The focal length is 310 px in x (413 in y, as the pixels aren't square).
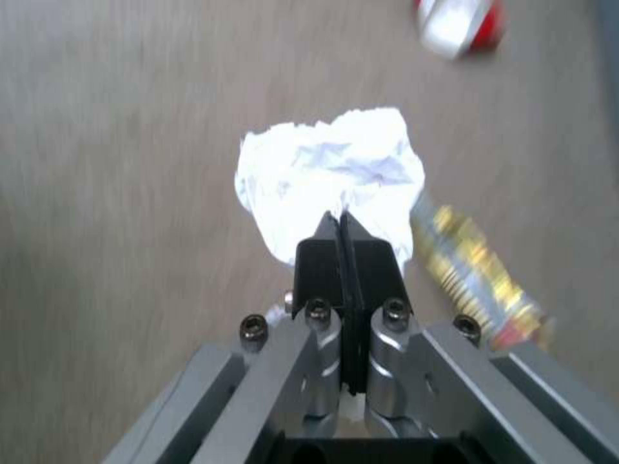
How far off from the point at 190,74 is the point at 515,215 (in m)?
0.417

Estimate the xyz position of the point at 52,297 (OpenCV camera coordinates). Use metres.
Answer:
(-0.202, 0.039, 0.245)

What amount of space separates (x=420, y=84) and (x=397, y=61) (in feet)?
0.141

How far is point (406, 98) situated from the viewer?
43.0 cm

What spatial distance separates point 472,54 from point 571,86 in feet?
0.640

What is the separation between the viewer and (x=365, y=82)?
422 mm

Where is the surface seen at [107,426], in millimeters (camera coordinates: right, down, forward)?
(-144, 105, 221)

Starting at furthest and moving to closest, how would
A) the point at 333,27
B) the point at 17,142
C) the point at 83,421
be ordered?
the point at 333,27 > the point at 17,142 > the point at 83,421

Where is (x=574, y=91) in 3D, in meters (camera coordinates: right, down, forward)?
(0.467, -0.183, 0.550)

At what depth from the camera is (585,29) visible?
2.144 ft

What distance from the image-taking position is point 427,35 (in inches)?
19.93

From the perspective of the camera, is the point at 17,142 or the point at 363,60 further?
the point at 363,60

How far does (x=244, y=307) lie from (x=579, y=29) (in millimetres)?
810

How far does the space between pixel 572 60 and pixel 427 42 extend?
12.79 inches

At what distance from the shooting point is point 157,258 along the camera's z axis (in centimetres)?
27.4

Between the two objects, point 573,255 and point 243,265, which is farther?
point 573,255

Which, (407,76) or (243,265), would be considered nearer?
(243,265)

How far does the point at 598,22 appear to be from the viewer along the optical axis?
2.067ft

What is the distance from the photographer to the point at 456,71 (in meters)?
0.492

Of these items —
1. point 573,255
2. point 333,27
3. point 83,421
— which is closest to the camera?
point 83,421

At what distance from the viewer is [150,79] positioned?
0.343 m

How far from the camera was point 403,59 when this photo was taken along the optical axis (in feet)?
1.537

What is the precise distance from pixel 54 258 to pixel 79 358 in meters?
0.070
